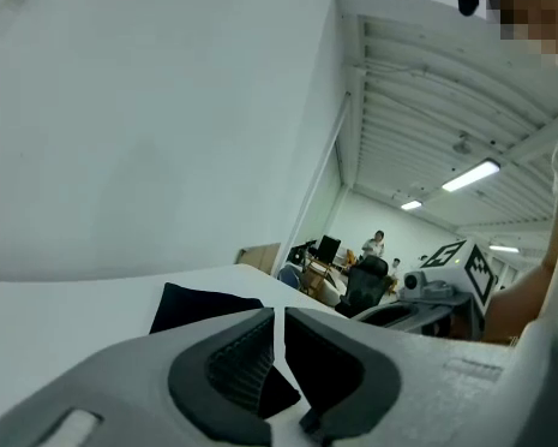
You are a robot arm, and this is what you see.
Quick one: depth of pixel <288, 67> (cm)? A rough figure will do. -> ~68 cm
Please report the distance between the lens and the bag @ <201, 305>. In cm, please. A rough figure will do. -> ~37 cm
Which would the camera see as farther away: pixel <340, 145> or pixel <138, 148>? -> pixel <340, 145>
Looking at this photo, what's the depth of pixel <355, 245> (cm)? A rough figure will do. -> ~444 cm
the camera and pixel <270, 280> more than 84 cm apart? Reply YES or NO. -> NO
Please tell me the depth of pixel <148, 135> as seen from the camera. In cm, please. A rough figure will do. -> ~36 cm
From the camera, how far is pixel <387, 215> (cm)? A rough figure will do. -> ~434 cm
